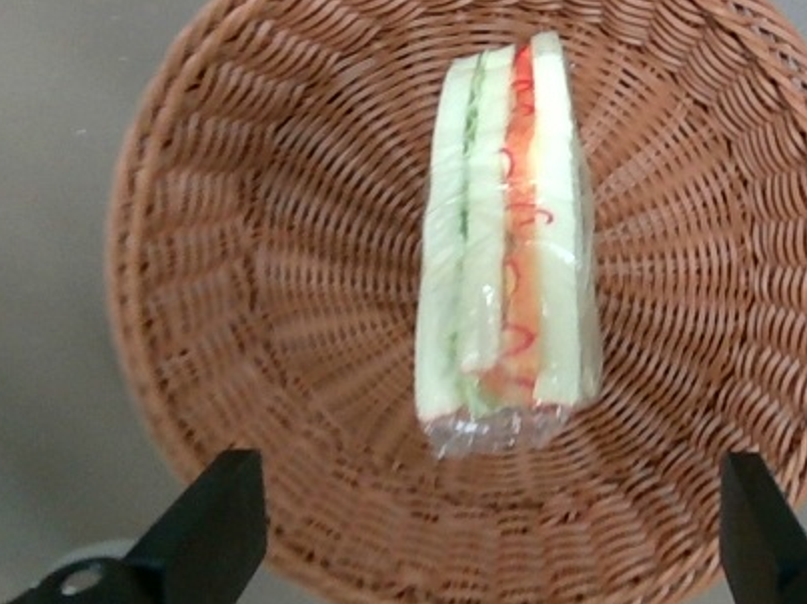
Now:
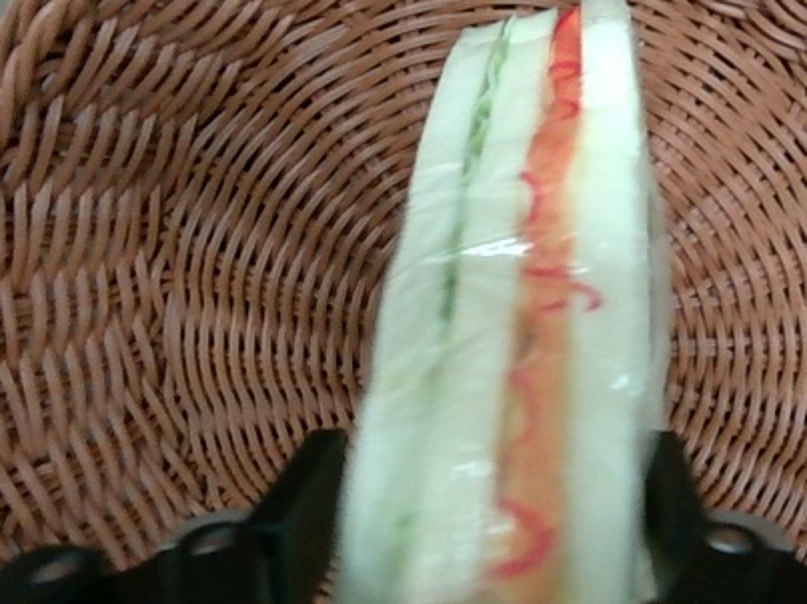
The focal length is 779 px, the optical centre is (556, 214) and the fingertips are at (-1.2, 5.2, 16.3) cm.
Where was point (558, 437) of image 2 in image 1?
[535, 289]
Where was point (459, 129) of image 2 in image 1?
[458, 124]
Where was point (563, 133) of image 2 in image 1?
[525, 124]
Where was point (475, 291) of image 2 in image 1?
[479, 216]
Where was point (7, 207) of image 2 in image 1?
[163, 183]
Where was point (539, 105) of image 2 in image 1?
[508, 107]
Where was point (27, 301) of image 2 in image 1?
[174, 246]
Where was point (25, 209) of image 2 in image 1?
[173, 185]
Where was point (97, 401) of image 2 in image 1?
[215, 315]
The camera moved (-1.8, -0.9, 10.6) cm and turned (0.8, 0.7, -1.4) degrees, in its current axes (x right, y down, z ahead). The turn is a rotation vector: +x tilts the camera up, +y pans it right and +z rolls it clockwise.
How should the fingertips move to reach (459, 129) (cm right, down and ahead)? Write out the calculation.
In image 1: (458, 124)
Lens distortion: small, but the shift is too small to rely on once the turn is undone
Depth by eye ≈ 16.9 cm
Right of the camera = (x - centre x) × depth / focal length = (459 - 556) × 16.9 / 779 = -2.1 cm
Down from the camera = (y - centre y) × depth / focal length = (129 - 214) × 16.9 / 779 = -1.8 cm
Offset = (right, down, depth) - fingertips = (-2.1, -1.8, 16.9) - (-1.2, 5.2, 16.3) = (-0.9, -7.0, 0.6) cm
If I closed now, would that point be between the fingertips? no
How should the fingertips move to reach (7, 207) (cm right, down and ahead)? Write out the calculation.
In image 1: (163, 183)
Lens distortion: small
Corrected for the turn = (163, 183) rotated by (-0.8, -0.7, 1.4) degrees = (152, 184)
Parallax in x = 152 - 7 = 145 px
Pixels from centre = 152 - 556 = -404 px
Depth = (focal length × move right - pixels from centre × move ahead) / parallax = (779 × (-1.8) - (-404) × 10.6) / 145 = (-1402.2 - (-4282.4)) / 145 = 2880.2 / 145 = 19.9 cm
Right of the camera ≈ -14.2 cm
Down from the camera ≈ -0.2 cm
Offset = (right, down, depth) - fingertips = (-14.2, -0.2, 19.9) - (-1.2, 5.2, 16.3) = (-13.0, -5.4, 3.6) cm
If I closed now, would that point be between the fingertips? no
